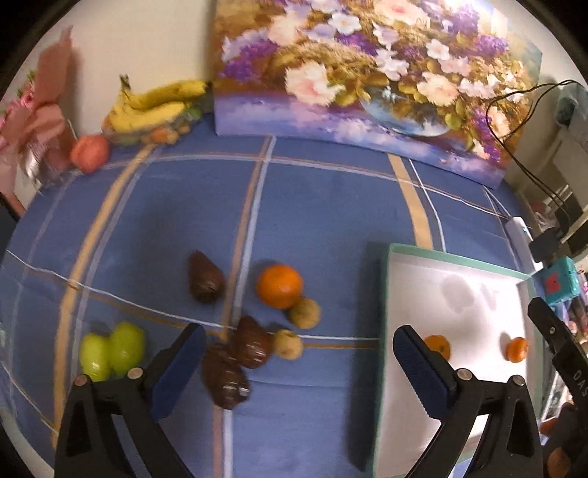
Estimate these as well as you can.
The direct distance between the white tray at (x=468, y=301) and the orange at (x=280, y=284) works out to 0.232 m.
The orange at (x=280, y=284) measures 0.038 m across.
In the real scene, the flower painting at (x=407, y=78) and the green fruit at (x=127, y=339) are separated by 0.472 m, point to point.
